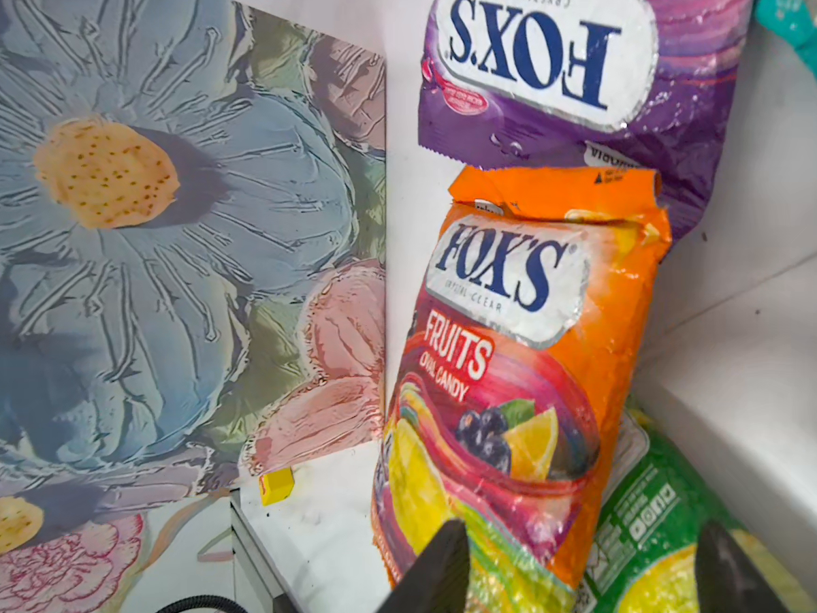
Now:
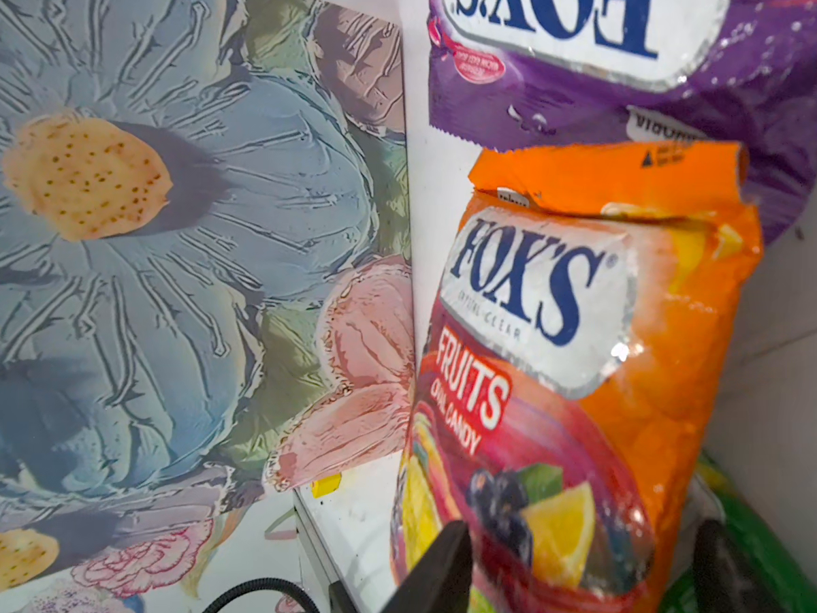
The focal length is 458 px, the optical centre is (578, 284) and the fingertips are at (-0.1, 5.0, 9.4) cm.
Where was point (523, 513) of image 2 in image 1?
[504, 436]
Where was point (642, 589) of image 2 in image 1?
[591, 475]
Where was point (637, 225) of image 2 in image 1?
[590, 225]
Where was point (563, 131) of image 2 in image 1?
[535, 156]
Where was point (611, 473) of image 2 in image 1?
[570, 397]
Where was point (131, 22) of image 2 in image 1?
[153, 42]
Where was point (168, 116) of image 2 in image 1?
[180, 124]
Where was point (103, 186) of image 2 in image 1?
[119, 182]
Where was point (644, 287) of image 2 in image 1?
[595, 265]
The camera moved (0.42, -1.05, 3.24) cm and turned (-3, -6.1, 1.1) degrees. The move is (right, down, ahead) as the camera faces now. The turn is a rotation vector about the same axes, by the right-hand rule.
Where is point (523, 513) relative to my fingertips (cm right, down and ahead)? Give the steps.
In image 1: (504, 436)
Lens distortion: small
Corrected for the turn = (504, 436) rotated by (3, 6.1, -1.1) degrees = (557, 409)
Parallax in y = 409 - 513 = -104 px
Pixels from centre = 409 - 284 = 125 px
Depth = (focal length * move down - pixels from centre * move ahead) / parallax = (458 * (-1.05) - 125 * 3.24) / (-104) = (-480.9 - 405) / (-104) = -885.9 / (-104) = 8.5 cm
Right of the camera: about -1.0 cm
Down from the camera: about 4.0 cm
Offset = (right, down, depth) - fingertips = (-1.0, 4.0, 8.5) - (-0.1, 5.0, 9.4) = (-0.9, -1.0, -0.9) cm
Between the fingers? maybe
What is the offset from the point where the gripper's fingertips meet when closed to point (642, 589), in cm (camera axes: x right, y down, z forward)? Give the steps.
In image 1: (591, 475)
Lens distortion: small
Corrected for the turn = (591, 475) rotated by (3, 6.1, -1.1) degrees = (643, 448)
Parallax in y = 448 - 589 = -141 px
Pixels from centre = 448 - 284 = 164 px
Depth = (focal length * move down - pixels from centre * move ahead) / parallax = (458 * (-1.05) - 164 * 3.24) / (-141) = (-480.9 - 531.36) / (-141) = -1012.26 / (-141) = 7.2 cm
Right of the camera: about 1.0 cm
Down from the camera: about 4.5 cm
Offset = (right, down, depth) - fingertips = (1.0, 4.5, 7.2) - (-0.1, 5.0, 9.4) = (1.1, -0.5, -2.2) cm
Between the fingers? maybe
